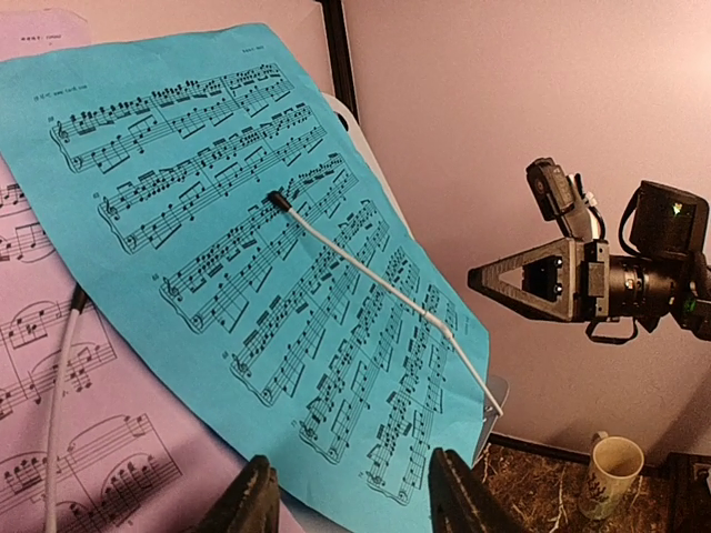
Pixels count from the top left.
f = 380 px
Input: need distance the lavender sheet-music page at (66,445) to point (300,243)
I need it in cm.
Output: 14.0 cm
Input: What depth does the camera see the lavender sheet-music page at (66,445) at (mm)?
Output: 85 mm
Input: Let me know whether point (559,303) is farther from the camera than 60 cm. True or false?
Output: false
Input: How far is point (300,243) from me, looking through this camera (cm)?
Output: 19.2 cm
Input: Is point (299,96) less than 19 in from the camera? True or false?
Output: true
